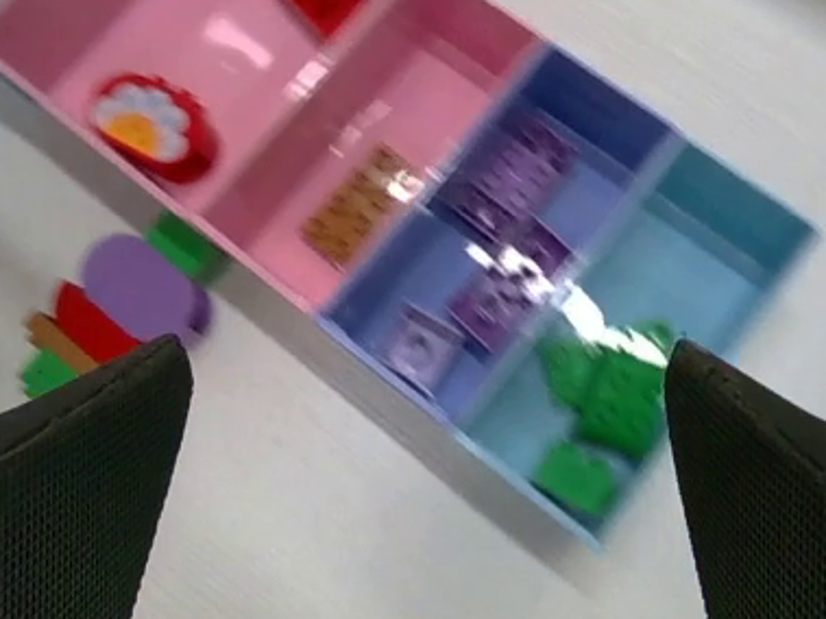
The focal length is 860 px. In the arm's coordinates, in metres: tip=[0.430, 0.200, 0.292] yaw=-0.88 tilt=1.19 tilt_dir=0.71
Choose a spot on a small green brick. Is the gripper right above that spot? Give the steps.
Small green brick: at (190, 251)
Spot straight below the gripper: (469, 466)
Error right in the image ≈ -0.136 m
Error up in the image ≈ 0.098 m
Image right, in the arm's axes = (cos(yaw), sin(yaw)) = (cos(-0.88), sin(-0.88)) = (0.637, -0.771)
Image up, in the arm's axes = (-sin(yaw), cos(yaw)) = (0.771, 0.637)
Move = error right · image right + error up · image up = -0.136 · (0.637, -0.771) + 0.098 · (0.771, 0.637) = (-0.011, 0.167) m
Target = tip + move = (0.430, 0.200) + (-0.011, 0.167) = (0.419, 0.367) m
Distance to move = √((-0.011)² + 0.167²) = 0.167 m
Lined up (within 0.02 m)? 0.167 ≥ 0.02, so no
